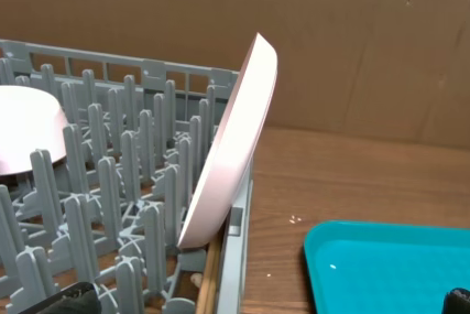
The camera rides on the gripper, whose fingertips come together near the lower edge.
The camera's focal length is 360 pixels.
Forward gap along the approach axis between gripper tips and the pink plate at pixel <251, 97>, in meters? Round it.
0.16 m.

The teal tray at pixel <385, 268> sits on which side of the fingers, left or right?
Right.

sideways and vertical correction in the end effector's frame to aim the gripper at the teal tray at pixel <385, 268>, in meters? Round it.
Right 0.11 m; down 0.16 m.

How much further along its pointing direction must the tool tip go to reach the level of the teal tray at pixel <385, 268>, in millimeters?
205 mm.

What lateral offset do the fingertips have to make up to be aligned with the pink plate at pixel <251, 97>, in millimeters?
Left 13 mm.

